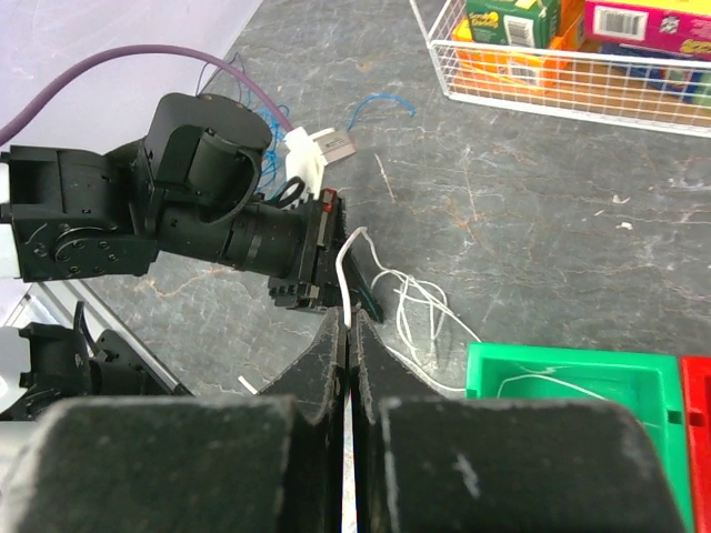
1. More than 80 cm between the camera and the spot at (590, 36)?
No.
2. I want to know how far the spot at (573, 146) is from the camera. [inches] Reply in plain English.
In camera coordinates, the spot at (573, 146) has a depth of 15.5 in.
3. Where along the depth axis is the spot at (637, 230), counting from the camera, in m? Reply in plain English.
The spot at (637, 230) sits 0.350 m from the camera.
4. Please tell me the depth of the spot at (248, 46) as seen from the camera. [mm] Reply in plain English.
The spot at (248, 46) appears at a camera distance of 650 mm.
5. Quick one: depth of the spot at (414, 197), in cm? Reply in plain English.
The spot at (414, 197) lies at roughly 44.5 cm from the camera.
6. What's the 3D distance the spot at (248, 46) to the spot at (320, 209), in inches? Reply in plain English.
The distance separating the spot at (248, 46) and the spot at (320, 209) is roughly 17.2 in.
